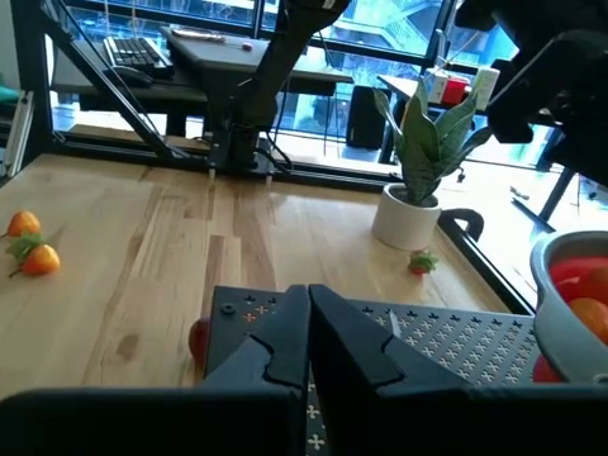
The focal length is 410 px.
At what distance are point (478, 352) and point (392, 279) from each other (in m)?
0.311

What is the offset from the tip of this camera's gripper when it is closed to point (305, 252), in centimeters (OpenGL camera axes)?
(-0.1, -1.7, -48.0)

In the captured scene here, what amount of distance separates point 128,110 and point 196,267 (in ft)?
1.181

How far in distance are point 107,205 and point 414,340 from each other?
49.7cm

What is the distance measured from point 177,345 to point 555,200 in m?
3.400

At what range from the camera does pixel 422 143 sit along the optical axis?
22.44 inches

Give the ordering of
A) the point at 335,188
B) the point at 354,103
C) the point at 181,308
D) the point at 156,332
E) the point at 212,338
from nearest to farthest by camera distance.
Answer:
the point at 212,338 < the point at 156,332 < the point at 181,308 < the point at 335,188 < the point at 354,103

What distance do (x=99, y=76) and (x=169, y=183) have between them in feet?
0.690

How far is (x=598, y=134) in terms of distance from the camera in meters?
0.206

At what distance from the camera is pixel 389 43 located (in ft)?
11.822

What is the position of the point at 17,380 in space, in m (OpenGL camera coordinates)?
(-0.237, -0.126, -0.318)

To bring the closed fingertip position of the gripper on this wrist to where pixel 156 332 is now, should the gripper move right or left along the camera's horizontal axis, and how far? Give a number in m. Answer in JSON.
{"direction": "left", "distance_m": 0.150}

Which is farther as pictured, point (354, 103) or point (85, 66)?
point (354, 103)

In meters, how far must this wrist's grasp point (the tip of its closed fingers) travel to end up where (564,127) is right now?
0.178

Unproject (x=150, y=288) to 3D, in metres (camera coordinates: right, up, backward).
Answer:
(-0.175, -0.068, -0.454)

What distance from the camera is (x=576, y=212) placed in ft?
11.297

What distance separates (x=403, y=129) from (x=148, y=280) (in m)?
0.390

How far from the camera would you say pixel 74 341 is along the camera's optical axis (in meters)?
0.366

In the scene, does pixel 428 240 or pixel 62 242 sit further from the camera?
pixel 428 240

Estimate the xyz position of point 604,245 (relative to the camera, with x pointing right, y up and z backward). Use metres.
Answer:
(0.184, -0.011, -0.263)

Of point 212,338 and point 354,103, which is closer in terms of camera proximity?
point 212,338

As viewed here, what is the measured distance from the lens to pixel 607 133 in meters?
0.203

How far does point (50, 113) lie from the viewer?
674mm

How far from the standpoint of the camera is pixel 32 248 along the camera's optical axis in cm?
43.4

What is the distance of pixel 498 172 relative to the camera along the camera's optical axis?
4.007 meters

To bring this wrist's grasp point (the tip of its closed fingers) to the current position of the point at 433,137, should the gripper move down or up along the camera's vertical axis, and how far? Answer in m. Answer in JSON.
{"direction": "up", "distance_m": 0.140}

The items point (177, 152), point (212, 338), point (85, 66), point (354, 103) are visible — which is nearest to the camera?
point (212, 338)
